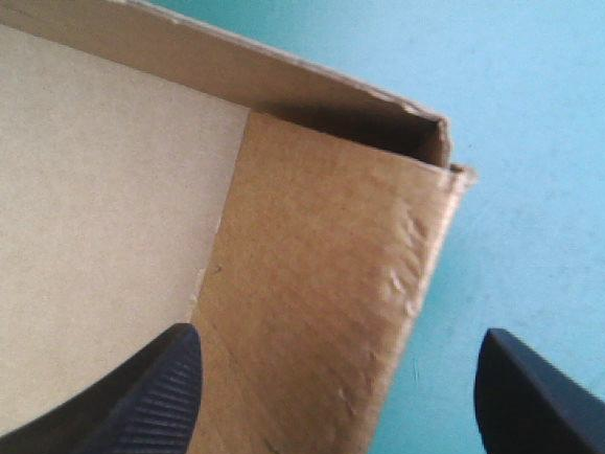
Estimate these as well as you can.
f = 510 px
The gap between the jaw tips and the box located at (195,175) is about 4 inches.
